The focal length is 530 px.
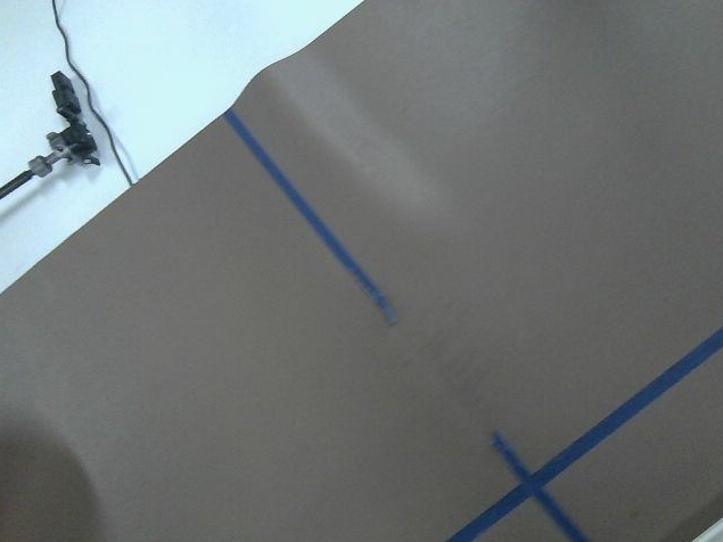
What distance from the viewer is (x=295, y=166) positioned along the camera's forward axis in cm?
44.8

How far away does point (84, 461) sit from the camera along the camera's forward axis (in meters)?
0.423

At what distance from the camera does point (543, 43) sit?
43.0 cm

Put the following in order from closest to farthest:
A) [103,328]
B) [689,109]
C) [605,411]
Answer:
[605,411] → [689,109] → [103,328]

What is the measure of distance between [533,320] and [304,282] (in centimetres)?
17.5

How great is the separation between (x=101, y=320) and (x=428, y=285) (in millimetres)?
278

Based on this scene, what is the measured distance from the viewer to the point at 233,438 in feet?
1.318

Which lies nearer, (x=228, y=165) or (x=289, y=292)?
(x=289, y=292)

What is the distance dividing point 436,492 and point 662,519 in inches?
5.56

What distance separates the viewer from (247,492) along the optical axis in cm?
39.0

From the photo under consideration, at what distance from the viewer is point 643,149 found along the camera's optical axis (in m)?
0.391

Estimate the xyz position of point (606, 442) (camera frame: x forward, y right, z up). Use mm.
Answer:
(347, 161, -113)

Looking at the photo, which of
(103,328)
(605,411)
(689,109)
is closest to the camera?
(605,411)

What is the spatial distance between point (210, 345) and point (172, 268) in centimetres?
7.7

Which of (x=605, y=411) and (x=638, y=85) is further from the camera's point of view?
(x=638, y=85)

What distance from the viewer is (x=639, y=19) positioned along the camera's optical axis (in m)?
0.418

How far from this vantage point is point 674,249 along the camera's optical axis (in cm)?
36.9

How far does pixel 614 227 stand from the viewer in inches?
15.01

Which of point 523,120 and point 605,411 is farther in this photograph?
point 523,120

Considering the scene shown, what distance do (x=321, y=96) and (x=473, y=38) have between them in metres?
0.136

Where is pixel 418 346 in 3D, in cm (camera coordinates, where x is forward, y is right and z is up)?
(38.9, 4.2, -5.6)

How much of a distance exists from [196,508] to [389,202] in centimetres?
27.6

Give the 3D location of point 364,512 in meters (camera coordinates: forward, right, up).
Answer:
(0.368, 0.002, -0.169)
